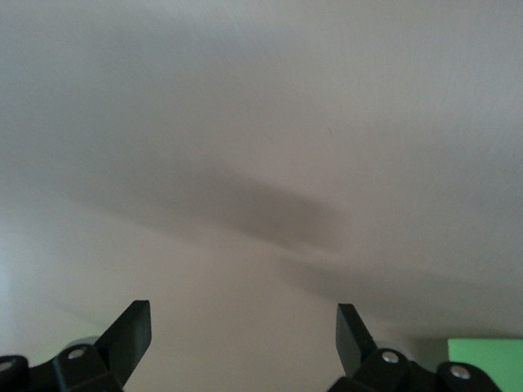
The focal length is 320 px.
(1) With respect to the gripper, is the bright green block near (498, 357) located on the left or on the right?
Solution: It's right for the bright green block near (498, 357).
(2) Which vertical way does the arm shift, in its camera's picture, to aim straight at the bright green block near (498, 357)?
Solution: Looks like down.
(3) How far away along the pointing direction is the bright green block near (498, 357) from the gripper fingertips? Measure in centimetres.
Solution: 4.1 cm.
